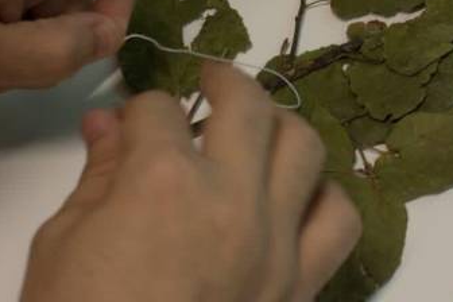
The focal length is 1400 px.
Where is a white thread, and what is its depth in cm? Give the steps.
Pixel: (224, 61)
Edges: (128, 34), (301, 95)
Size in pixels = √((301 - 128)² + (95 - 34)²) = 183 px
Real size ≈ 9.2 cm
Distance from the camera = focal length × real size / size in pixels = 1400 × 9.2 / 183 = 70.4 cm
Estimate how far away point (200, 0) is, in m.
0.727
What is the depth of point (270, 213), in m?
0.581
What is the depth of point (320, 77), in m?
0.701
